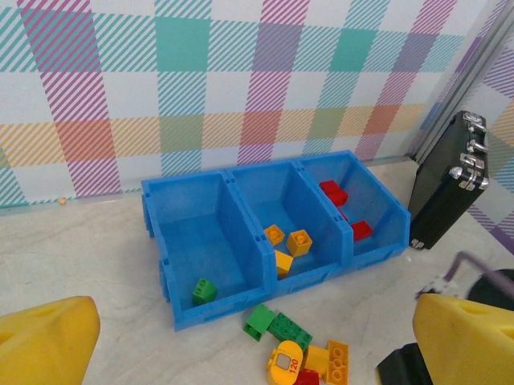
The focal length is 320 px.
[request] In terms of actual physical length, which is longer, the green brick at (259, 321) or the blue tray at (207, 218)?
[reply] The blue tray
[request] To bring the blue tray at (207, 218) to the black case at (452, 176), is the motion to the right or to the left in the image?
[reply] Right
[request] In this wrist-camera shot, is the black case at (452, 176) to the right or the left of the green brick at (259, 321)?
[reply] Right
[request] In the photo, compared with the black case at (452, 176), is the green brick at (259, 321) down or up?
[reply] Down
